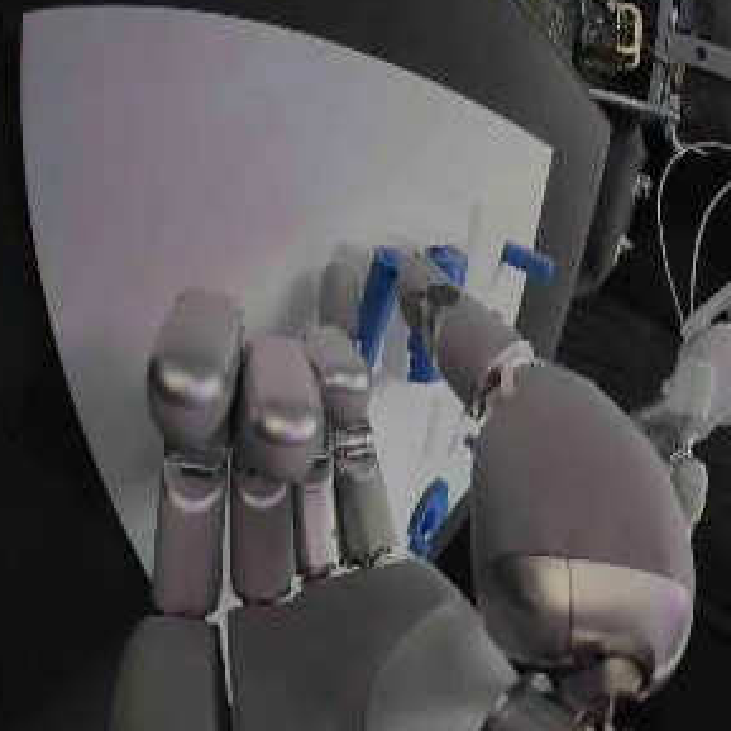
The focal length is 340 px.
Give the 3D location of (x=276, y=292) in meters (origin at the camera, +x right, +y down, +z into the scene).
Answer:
(-0.034, -0.022, 0.125)

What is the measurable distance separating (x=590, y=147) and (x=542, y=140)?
24.1 cm

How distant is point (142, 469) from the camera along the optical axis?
108 millimetres

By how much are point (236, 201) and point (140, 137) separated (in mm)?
35

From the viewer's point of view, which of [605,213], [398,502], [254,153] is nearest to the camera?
[254,153]

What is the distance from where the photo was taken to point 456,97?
5.98 inches

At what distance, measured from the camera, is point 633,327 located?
237.8cm

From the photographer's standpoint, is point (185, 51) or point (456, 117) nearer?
point (185, 51)

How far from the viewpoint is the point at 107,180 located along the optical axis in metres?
0.07

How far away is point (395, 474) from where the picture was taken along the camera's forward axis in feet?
0.82

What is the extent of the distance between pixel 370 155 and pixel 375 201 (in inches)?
0.66

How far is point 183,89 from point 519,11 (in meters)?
0.21

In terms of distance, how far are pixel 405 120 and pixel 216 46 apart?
0.283ft

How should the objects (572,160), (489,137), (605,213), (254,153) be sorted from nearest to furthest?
1. (254,153)
2. (489,137)
3. (572,160)
4. (605,213)

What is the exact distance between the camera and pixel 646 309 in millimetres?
2539

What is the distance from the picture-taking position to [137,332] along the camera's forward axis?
9.3cm

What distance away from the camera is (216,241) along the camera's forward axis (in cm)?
10.1

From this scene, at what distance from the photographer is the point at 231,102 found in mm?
87

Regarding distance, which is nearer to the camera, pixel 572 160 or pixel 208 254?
pixel 208 254

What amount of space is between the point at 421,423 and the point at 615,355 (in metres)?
2.42

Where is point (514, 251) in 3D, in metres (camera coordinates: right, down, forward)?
(0.111, -0.069, 0.233)

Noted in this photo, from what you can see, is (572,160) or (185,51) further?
(572,160)

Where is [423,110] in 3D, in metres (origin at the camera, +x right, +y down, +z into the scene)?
(0.026, -0.096, 0.141)
